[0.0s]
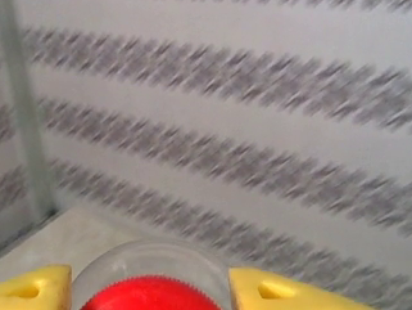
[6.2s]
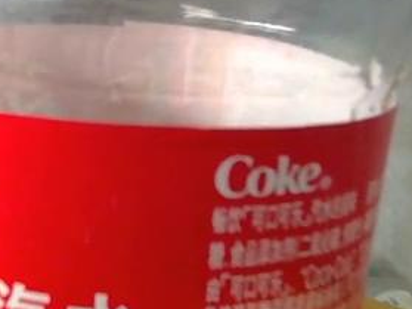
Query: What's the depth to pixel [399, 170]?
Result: about 25 in
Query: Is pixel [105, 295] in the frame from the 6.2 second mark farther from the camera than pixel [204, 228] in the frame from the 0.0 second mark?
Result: no
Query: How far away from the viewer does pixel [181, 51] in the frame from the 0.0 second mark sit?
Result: about 27 in
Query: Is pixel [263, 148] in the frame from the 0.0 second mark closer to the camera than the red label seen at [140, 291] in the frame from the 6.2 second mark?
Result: no
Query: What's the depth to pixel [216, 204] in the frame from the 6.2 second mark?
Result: about 2 in
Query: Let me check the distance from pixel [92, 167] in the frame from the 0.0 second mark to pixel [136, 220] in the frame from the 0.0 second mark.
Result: about 5 in
